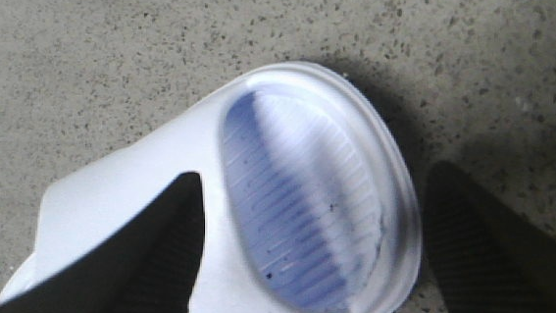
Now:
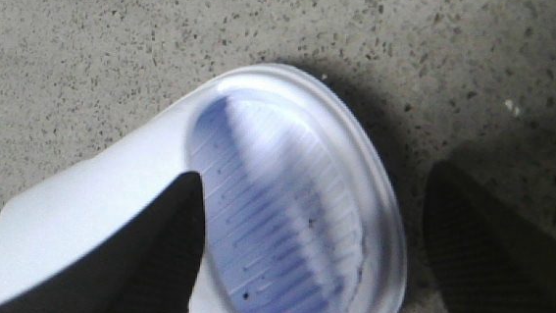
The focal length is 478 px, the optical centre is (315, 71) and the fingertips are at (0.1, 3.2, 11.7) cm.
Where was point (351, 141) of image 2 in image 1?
[372, 131]
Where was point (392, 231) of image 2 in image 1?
[409, 213]
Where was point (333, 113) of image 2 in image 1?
[356, 106]
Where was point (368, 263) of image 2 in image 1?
[385, 240]
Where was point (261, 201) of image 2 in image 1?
[285, 188]
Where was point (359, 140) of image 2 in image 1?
[380, 131]
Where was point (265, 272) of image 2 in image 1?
[287, 253]
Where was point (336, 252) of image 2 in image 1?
[356, 233]
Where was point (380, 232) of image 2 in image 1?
[398, 213]
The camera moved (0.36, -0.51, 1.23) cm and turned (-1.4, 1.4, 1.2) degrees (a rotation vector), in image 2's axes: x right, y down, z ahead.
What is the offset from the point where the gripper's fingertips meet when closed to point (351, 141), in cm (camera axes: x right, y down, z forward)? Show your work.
Same point in image 1: (372, 131)
Lens distortion: small
With the camera's turn undone = (372, 131) rotated by (1.4, -1.4, -1.2) degrees = (361, 118)
Shift in y = 118 - 141 = -23 px
Pixels from centre = 118 - 71 = 47 px
Depth = (focal length · move down - pixels from centre · move ahead) / shift = (478 · (-0.51) - 47 · 1.23) / (-23) = (-243.78 - 57.81) / (-23) = -301.59 / (-23) = 13.1 cm
Right of the camera = (x - centre x) · depth / focal length = (351 - 315) · 13.1 / 478 = 1.0 cm
Down from the camera = (y - centre y) · depth / focal length = (141 - 71) · 13.1 / 478 = 1.9 cm
Offset = (right, down, depth) - fingertips = (1.0, 1.9, 13.1) - (0.1, 3.2, 11.7) = (0.9, -1.3, 1.4) cm
Between the fingers? no
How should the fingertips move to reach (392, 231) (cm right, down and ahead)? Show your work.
Same point in image 1: (409, 213)
Lens distortion: small
With the camera's turn undone = (409, 213) rotated by (1.4, -1.4, -1.2) degrees = (399, 198)
Shift in y = 198 - 231 = -33 px
Pixels from centre = 198 - 71 = 127 px
Depth = (focal length · move down - pixels from centre · move ahead) / shift = (478 · (-0.51) - 127 · 1.23) / (-33) = (-243.78 - 156.21) / (-33) = -399.99 / (-33) = 12.1 cm
Right of the camera = (x - centre x) · depth / focal length = (392 - 315) · 12.1 / 478 = 1.9 cm
Down from the camera = (y - centre y) · depth / focal length = (231 - 71) · 12.1 / 478 = 4.1 cm
Offset = (right, down, depth) - fingertips = (1.9, 4.1, 12.1) - (0.1, 3.2, 11.7) = (1.8, 0.9, 0.4) cm
Between the fingers? yes
